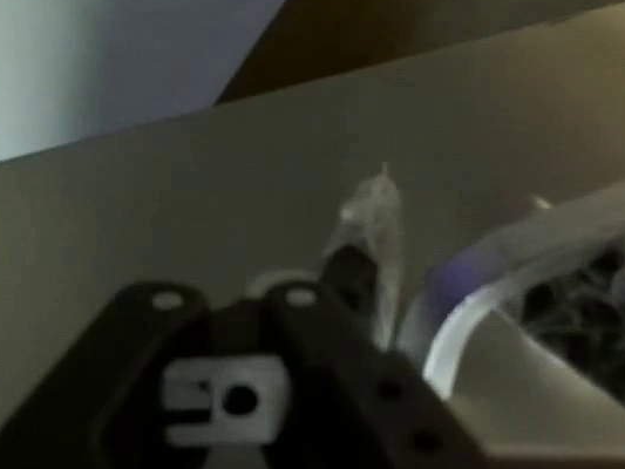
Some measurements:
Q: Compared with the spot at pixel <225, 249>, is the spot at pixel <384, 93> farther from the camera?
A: yes
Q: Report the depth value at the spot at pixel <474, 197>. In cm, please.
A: 18.7 cm
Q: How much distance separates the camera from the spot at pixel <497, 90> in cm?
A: 21.5 cm
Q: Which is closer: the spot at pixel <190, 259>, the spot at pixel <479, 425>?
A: the spot at pixel <479, 425>
